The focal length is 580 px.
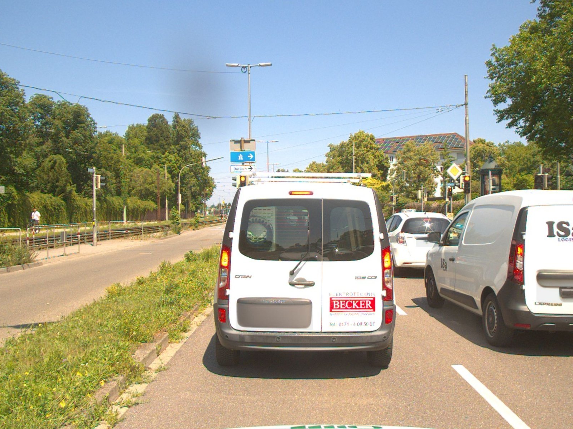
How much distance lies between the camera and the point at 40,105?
222 feet

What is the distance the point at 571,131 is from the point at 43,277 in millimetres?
39976

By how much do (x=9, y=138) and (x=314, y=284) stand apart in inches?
1767

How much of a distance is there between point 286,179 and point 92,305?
4758mm

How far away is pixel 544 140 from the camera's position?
151 feet

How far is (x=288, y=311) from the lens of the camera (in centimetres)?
522

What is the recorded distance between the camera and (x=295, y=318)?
528cm

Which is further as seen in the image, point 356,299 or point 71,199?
point 71,199

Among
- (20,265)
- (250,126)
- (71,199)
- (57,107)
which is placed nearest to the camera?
(20,265)

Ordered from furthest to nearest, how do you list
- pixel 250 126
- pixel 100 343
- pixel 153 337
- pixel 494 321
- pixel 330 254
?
pixel 250 126 → pixel 494 321 → pixel 153 337 → pixel 100 343 → pixel 330 254

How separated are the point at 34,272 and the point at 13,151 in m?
33.3

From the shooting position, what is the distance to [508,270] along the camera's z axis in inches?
252

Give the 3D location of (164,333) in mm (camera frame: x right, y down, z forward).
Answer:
(-1400, 1308, 6693)

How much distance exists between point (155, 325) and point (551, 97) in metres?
38.0

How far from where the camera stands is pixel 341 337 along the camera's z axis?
5.17 metres

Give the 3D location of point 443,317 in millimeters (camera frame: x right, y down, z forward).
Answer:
(2323, 1463, 8482)

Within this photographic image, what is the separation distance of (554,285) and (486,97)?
38.2 metres

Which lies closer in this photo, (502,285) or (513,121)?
(502,285)

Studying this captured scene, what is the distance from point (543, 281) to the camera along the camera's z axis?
611 centimetres

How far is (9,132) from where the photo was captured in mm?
45481

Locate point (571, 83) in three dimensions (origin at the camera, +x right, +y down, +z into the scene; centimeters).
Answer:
(2071, -907, 4125)

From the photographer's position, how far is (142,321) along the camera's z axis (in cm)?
628
